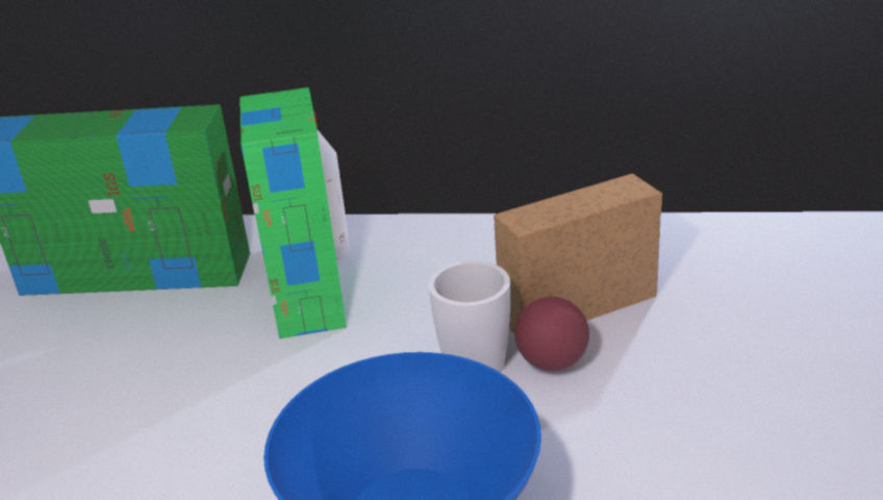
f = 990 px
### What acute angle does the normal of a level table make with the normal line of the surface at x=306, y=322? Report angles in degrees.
90°

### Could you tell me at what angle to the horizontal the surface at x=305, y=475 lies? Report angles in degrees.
55°

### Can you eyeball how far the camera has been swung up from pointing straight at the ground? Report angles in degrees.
59°

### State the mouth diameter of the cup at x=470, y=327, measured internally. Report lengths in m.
0.05 m

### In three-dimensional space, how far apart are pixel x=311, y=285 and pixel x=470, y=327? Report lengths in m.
0.16 m

